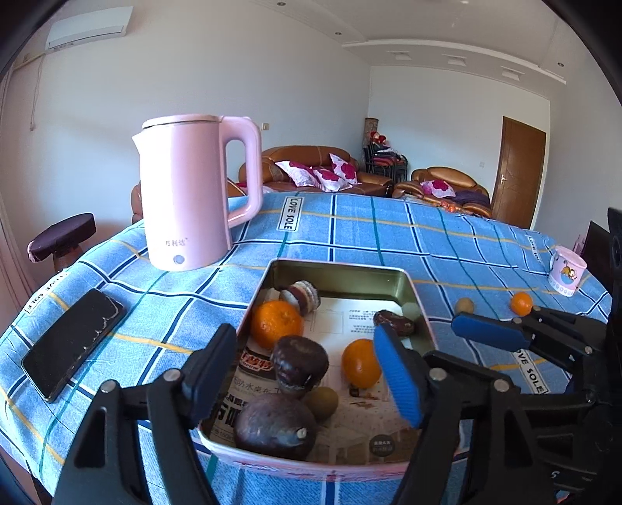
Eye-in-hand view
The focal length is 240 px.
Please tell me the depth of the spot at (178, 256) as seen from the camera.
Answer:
29.7 centimeters.
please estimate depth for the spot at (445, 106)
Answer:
288.1 centimeters.
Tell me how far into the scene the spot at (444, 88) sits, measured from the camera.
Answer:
272.9 centimeters.
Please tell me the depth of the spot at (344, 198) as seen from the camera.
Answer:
46.3 centimeters.
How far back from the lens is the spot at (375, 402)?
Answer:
15.6 centimeters.
